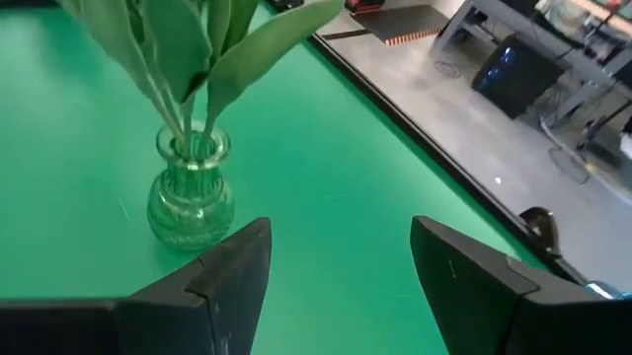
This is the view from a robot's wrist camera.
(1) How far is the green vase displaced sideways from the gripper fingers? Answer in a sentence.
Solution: Laterally, the green vase lies away from the gripper tips by 0.109 m left.
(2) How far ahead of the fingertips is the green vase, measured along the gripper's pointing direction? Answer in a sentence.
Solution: The forward distance from the fingertips along the gripper's pointing direction to the green vase is 0.131 m.
